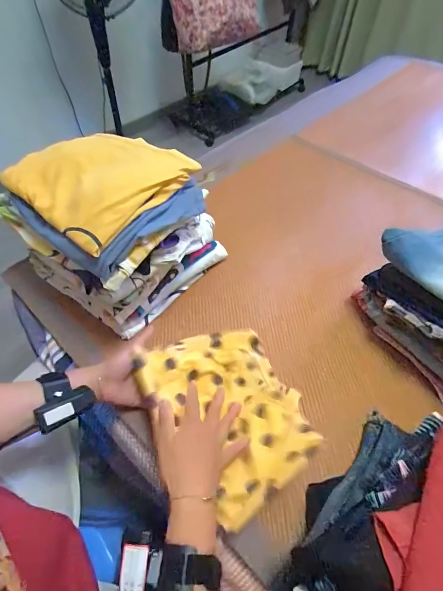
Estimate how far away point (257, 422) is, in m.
0.473
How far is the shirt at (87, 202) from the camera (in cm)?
54.1
